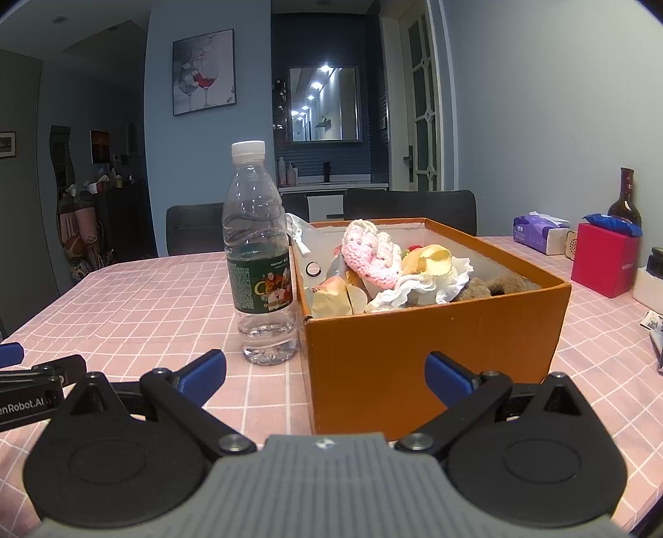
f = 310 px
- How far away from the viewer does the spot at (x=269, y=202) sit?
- 0.271m
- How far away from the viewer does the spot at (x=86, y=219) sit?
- 2.289m
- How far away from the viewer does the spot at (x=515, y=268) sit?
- 0.262m
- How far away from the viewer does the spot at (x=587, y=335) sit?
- 0.302m
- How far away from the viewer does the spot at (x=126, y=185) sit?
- 2.971m
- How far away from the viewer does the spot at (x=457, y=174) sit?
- 1.234m
